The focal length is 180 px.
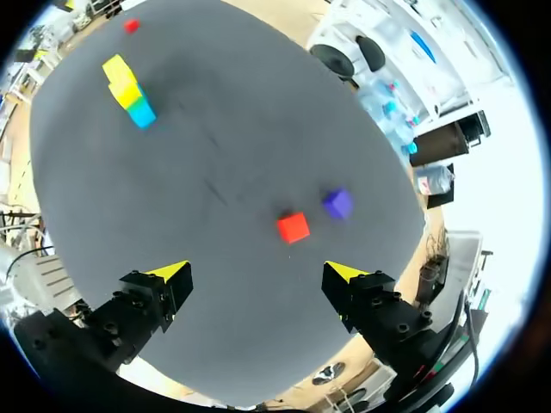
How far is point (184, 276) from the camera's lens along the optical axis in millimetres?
95

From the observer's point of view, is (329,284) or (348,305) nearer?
(348,305)

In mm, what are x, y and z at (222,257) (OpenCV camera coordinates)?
(-57, 79, 237)

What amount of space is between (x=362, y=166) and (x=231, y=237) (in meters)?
0.255

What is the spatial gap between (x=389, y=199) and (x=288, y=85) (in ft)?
0.958

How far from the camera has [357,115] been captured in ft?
0.987

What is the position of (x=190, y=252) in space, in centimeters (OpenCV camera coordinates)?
(-10.0, 7.1, 22.8)

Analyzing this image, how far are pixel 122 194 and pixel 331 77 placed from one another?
0.438 meters

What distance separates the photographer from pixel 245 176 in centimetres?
25.1

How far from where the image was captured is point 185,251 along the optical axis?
227mm

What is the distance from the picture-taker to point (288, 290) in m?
0.252

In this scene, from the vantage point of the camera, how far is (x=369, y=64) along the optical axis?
659mm

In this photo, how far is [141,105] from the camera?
0.184 metres

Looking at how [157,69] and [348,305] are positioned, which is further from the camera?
[157,69]

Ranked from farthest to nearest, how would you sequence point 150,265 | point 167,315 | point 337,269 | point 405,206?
1. point 405,206
2. point 150,265
3. point 337,269
4. point 167,315

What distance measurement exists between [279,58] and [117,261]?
458 mm

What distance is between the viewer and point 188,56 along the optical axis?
243mm

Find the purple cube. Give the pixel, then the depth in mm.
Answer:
(338,204), 243 mm
